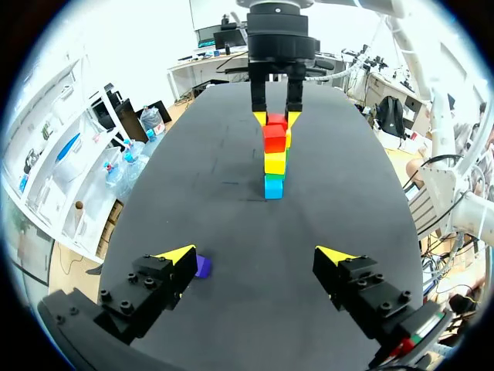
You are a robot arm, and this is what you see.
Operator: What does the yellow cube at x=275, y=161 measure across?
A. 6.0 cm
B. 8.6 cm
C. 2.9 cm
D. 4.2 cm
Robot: C.
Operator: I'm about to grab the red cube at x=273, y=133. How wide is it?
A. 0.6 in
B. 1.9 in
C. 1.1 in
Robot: C.
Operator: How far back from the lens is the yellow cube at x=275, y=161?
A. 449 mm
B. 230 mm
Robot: B.
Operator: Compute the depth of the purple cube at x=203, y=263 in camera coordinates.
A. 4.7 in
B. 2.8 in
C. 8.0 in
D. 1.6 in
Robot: C.
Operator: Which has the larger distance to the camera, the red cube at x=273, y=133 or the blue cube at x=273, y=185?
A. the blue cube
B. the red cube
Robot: A.
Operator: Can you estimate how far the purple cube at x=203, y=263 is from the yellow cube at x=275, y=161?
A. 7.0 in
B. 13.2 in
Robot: A.
